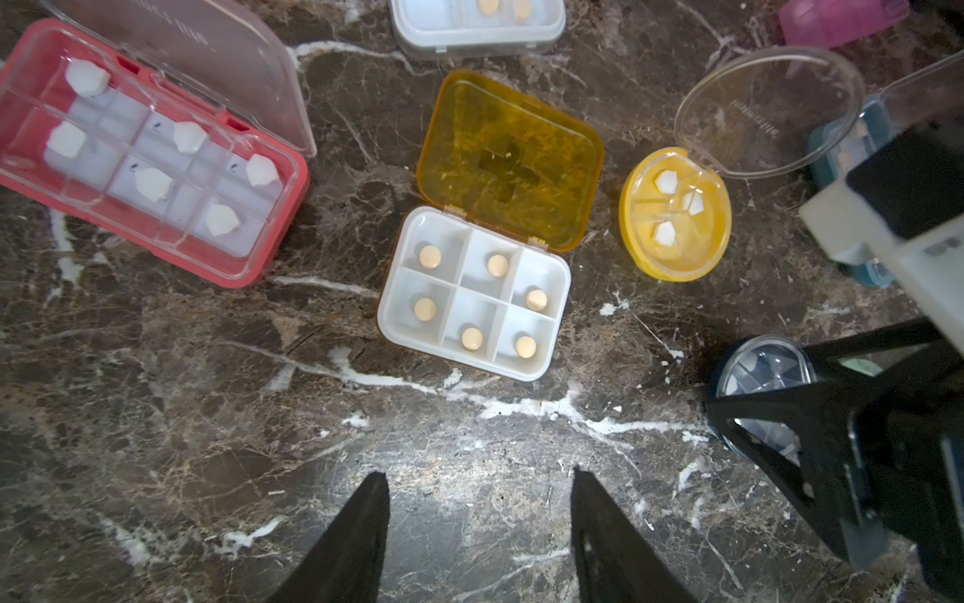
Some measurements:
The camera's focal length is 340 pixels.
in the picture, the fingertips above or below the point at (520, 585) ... above
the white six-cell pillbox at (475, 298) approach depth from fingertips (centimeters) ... 10
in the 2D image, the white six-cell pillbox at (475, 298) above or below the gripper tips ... above
